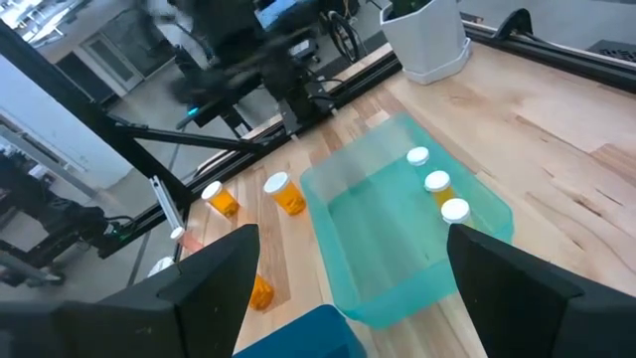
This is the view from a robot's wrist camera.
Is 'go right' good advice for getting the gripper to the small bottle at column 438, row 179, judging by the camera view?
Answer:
Yes
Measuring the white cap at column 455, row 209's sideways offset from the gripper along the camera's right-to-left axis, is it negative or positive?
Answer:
Negative
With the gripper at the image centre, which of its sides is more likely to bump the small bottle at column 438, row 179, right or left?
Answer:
Right
